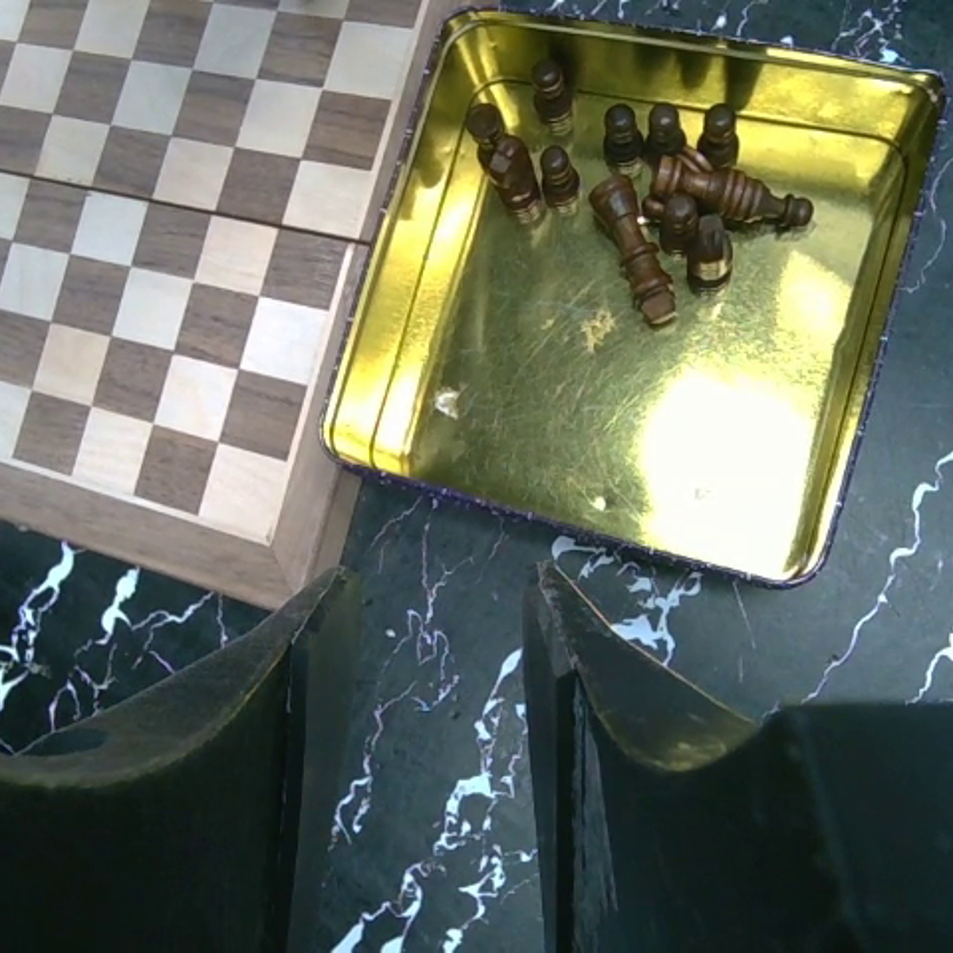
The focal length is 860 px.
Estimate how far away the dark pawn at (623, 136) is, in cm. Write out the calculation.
Actual span ≈ 2.7 cm
Edges: (623, 104), (623, 173)
Span in the image = 173 - 104 = 69 px
Depth = focal length · actual span / span in the image = 860 · 2.7 / 69 = 33.7 cm
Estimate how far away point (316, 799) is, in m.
0.117
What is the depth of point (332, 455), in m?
0.293
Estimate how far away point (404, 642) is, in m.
0.338
